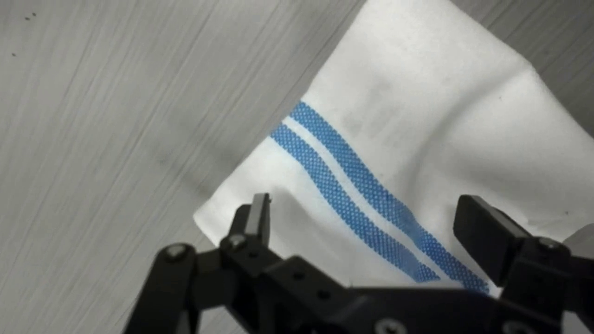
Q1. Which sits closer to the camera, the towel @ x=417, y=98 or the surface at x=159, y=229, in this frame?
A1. That would be the towel @ x=417, y=98.

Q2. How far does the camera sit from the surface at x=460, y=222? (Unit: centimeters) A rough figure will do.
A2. It's about 16 centimeters away.

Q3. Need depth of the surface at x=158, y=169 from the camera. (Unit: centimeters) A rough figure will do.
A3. It's 20 centimeters away.

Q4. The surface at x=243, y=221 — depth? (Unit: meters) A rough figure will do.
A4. The depth is 0.13 meters.

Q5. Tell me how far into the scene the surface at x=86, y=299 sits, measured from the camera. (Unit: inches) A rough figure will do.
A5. Roughly 10 inches from the viewpoint.

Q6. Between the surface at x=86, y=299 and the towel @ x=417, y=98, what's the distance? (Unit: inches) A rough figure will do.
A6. It's about 11 inches.

